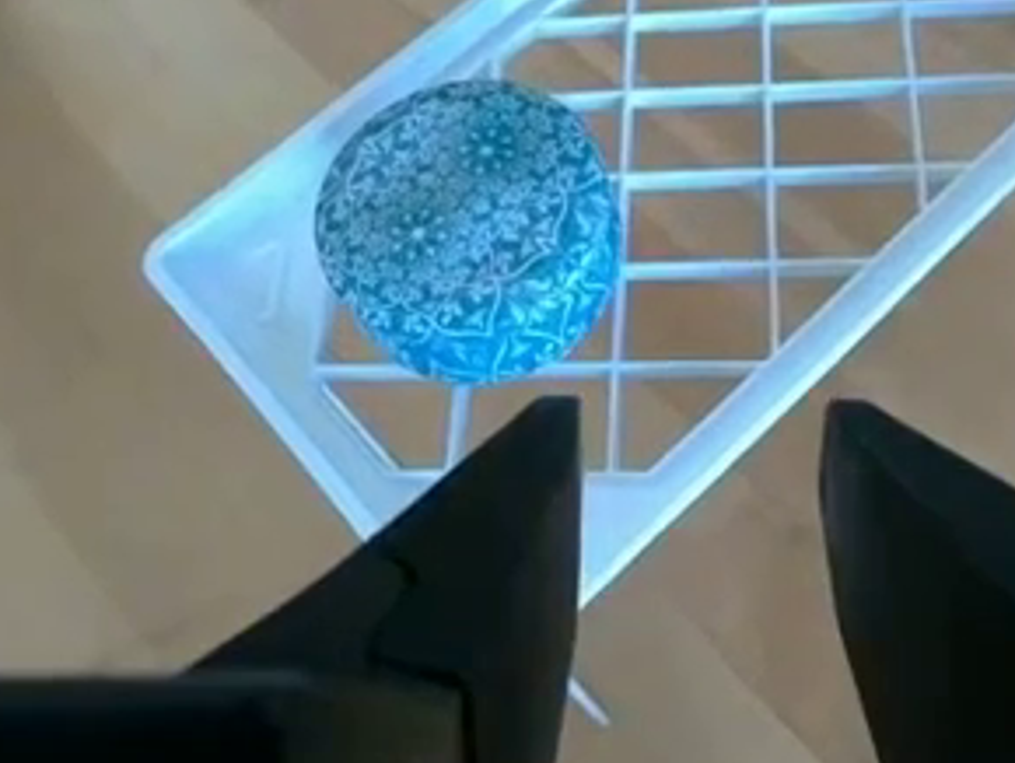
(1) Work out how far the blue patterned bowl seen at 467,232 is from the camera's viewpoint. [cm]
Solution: 22.8 cm.
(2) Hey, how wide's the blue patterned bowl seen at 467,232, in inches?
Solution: 2.3 in.
